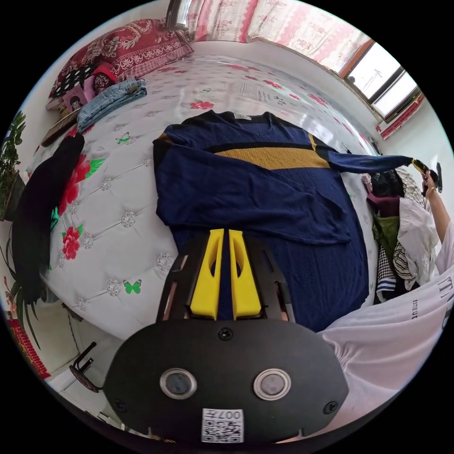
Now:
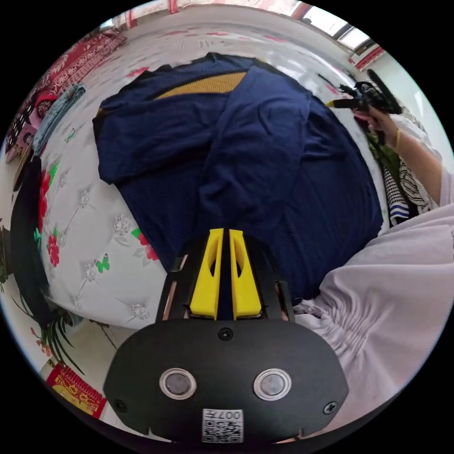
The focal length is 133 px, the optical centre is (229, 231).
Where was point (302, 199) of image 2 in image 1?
[307, 277]
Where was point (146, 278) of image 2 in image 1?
hidden
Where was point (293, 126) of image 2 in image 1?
[316, 214]
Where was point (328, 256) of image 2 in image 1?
[316, 320]
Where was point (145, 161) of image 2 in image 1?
[203, 218]
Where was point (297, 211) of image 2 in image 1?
[301, 285]
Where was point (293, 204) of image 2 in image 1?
[300, 280]
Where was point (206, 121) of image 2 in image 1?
[257, 199]
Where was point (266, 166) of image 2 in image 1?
[290, 249]
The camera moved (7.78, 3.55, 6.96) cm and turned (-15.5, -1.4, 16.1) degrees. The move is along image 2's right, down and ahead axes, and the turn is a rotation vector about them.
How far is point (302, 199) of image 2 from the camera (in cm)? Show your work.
In image 1: (307, 277)
Lens distortion: too large to triangulate
Depth ≈ 21.9 cm
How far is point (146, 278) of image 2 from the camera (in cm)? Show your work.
In image 1: hidden, so can't triangulate
Depth ≈ 18.4 cm
